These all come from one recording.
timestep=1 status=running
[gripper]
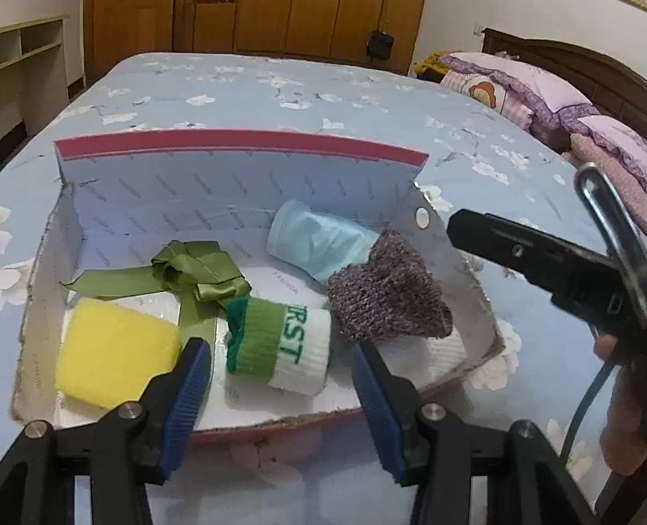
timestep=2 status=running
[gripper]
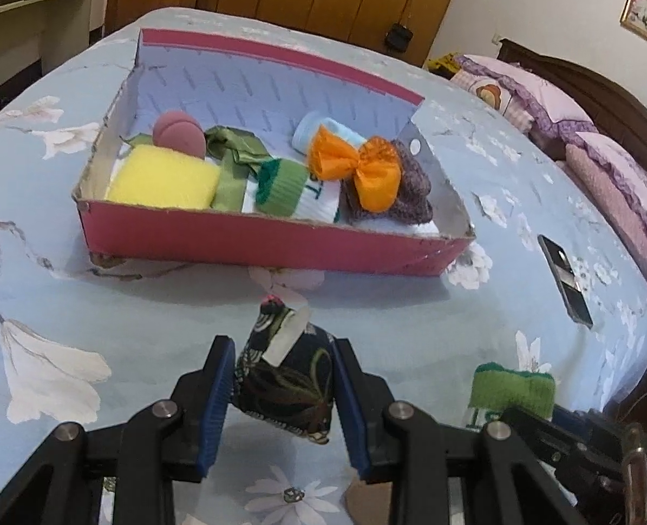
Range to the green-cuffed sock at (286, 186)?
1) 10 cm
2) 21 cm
2)
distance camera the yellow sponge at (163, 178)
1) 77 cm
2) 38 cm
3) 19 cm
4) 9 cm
3)
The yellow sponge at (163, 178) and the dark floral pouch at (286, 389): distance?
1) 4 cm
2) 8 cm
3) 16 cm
3)
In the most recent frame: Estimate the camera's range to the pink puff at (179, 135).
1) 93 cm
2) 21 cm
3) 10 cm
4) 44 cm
2)
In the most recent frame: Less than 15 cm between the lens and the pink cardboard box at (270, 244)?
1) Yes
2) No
2)
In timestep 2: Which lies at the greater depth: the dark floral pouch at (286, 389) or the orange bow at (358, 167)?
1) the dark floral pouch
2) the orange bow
2)
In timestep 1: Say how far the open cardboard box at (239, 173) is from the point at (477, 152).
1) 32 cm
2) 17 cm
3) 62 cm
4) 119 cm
3)
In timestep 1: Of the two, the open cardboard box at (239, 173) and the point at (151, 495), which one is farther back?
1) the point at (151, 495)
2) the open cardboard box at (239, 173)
2)
